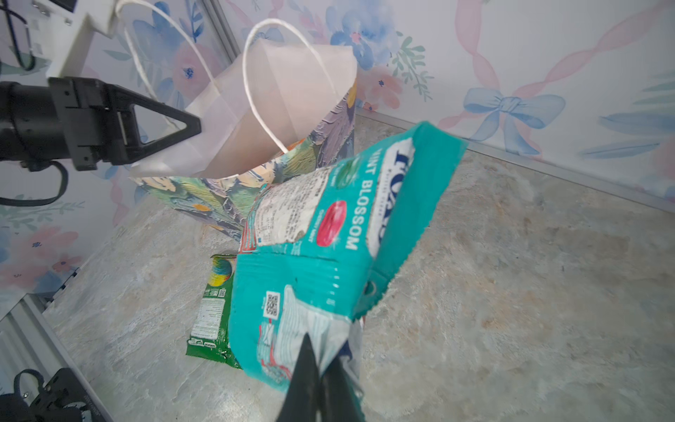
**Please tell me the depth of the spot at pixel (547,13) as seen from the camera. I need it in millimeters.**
314mm

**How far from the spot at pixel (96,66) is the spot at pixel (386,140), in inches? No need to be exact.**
26in

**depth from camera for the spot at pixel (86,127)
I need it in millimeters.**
192mm

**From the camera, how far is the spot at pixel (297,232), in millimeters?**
104mm

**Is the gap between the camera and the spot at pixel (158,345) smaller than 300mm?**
no

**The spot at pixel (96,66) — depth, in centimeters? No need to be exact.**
47cm

